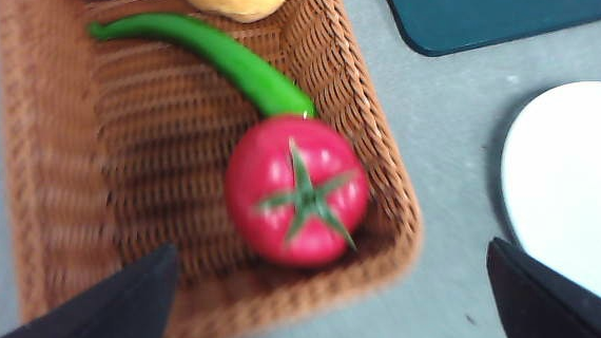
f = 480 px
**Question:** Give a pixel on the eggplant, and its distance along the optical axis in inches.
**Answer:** This image doesn't seem to have an eggplant in it.

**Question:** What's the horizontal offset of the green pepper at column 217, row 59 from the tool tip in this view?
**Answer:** 3.0 inches left

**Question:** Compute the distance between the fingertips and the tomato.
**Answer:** 4.7 inches

